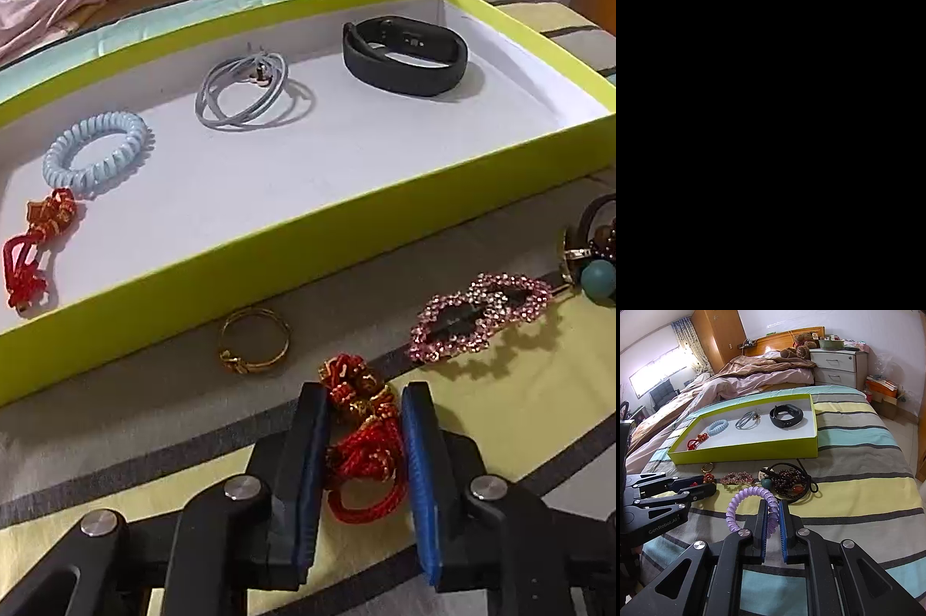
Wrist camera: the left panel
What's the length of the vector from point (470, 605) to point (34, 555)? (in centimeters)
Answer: 12.0 centimeters
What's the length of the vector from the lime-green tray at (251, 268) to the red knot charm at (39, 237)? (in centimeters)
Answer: 9.7 centimeters
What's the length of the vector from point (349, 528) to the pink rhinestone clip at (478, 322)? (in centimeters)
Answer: 6.7 centimeters
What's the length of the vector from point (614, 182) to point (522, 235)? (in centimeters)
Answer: 6.2 centimeters
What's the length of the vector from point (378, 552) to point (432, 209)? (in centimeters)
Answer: 10.2 centimeters
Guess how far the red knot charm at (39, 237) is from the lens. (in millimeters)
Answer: 163 millimeters
